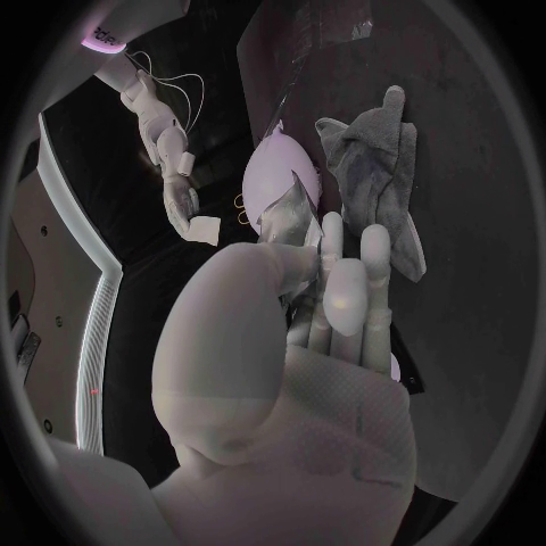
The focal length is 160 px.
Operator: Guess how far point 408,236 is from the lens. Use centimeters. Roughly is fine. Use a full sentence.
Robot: Seen from the camera, point 408,236 lies at a depth of 13 cm.
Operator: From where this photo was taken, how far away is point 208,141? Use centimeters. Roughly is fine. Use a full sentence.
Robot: Point 208,141 lies at roughly 96 cm from the camera.
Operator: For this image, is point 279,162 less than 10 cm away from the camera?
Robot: No.
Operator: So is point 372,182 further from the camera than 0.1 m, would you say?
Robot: Yes.
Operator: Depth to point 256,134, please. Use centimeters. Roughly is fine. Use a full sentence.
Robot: The z-distance from the camera to point 256,134 is 58 cm.
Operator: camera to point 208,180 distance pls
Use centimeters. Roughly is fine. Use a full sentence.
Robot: The camera sees point 208,180 at a depth of 115 cm.
